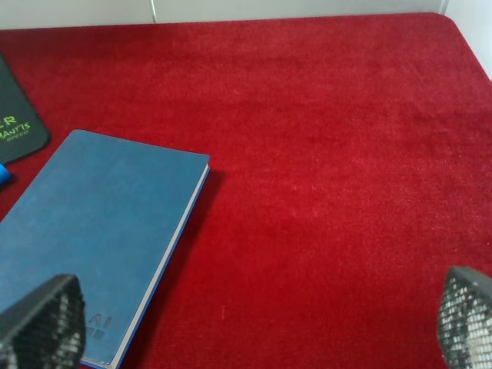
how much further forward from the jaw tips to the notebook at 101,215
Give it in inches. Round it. 11 in.
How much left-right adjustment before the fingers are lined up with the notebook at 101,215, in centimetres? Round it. 12 cm left.
